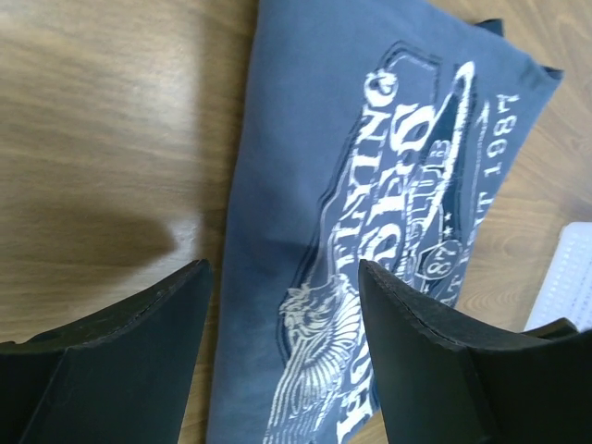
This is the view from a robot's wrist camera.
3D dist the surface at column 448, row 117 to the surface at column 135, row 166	6.2 inches.
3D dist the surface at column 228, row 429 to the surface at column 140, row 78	6.4 inches.
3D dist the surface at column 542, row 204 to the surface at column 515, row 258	2.9 inches.
